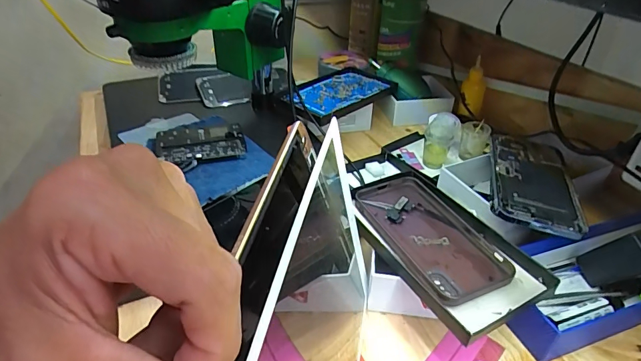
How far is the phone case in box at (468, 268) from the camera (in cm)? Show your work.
Edges: (370, 182), (508, 319)
True size ≈ 16.9 cm
Size in pixels = √((508 - 370)² + (319 - 182)²) = 194 px
Focal length ≈ 400 px
Depth = focal length × true size / size in pixels = 400 × 16.9 / 194 = 34.8 cm
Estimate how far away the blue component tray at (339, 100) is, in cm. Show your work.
Edges: (297, 115), (380, 77)
True size ≈ 13.7 cm
Size in pixels = √((380 - 297)² + (115 - 77)²) = 91 px
Depth = focal length × true size / size in pixels = 400 × 13.7 / 91 = 60.2 cm
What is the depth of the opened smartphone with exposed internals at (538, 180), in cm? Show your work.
Edges: (492, 135), (581, 238)
True size ≈ 14.0 cm
Size in pixels = √((581 - 492)² + (238 - 135)²) = 136 px
Depth = focal length × true size / size in pixels = 400 × 14.0 / 136 = 41.2 cm
